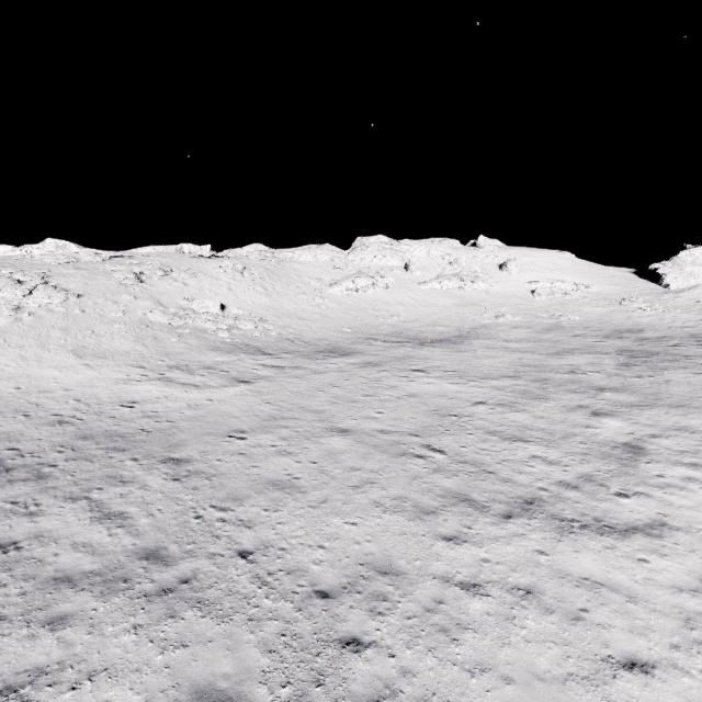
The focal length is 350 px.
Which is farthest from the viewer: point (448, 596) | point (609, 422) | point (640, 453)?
point (609, 422)

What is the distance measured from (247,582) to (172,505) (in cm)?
373

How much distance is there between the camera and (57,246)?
43.7 m

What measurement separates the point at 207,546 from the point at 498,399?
53.0 ft

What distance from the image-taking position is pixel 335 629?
7258mm

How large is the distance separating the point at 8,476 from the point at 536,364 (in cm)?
2896

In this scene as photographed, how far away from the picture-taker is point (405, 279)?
57.1 m

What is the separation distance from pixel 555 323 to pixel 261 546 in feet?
149

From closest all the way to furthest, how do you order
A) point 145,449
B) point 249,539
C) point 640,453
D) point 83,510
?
point 249,539, point 83,510, point 145,449, point 640,453

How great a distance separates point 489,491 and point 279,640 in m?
8.14

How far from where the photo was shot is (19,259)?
37094 millimetres

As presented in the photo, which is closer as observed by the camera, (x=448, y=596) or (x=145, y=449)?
(x=448, y=596)

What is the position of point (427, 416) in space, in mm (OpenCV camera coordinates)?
(3763, 3222, 17328)

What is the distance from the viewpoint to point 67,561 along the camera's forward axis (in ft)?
27.2

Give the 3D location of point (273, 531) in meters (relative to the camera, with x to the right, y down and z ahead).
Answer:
(-2.11, 4.92, 9.58)

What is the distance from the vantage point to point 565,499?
476 inches

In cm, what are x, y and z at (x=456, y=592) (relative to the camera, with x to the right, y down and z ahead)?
(252, 576, 836)

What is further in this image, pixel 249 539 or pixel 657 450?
pixel 657 450

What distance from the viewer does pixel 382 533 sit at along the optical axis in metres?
9.89

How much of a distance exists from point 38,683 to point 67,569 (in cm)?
258

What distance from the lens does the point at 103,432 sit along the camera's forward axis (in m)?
14.2

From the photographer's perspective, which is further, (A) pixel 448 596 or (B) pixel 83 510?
(B) pixel 83 510

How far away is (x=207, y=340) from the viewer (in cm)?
2786
